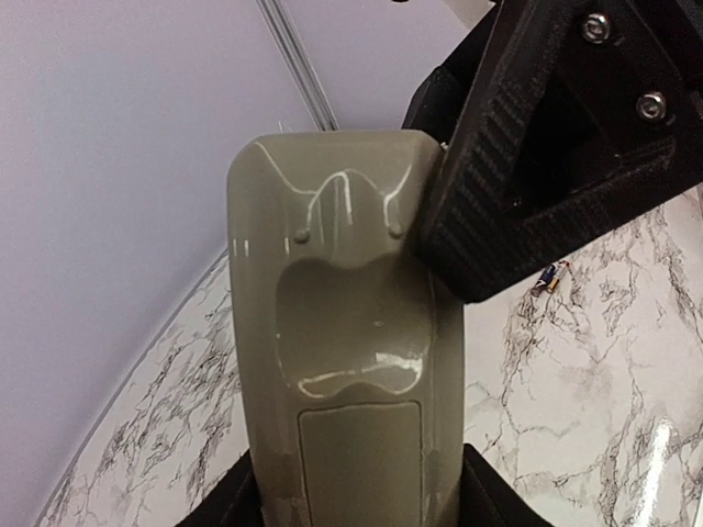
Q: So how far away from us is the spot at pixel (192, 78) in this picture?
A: About 0.535 m
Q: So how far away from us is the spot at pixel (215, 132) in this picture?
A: About 0.597 m
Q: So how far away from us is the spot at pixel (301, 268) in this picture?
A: About 0.070 m
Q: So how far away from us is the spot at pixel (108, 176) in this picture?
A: About 0.460 m
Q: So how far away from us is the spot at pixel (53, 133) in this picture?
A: About 0.374 m
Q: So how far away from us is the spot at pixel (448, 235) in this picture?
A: About 0.063 m
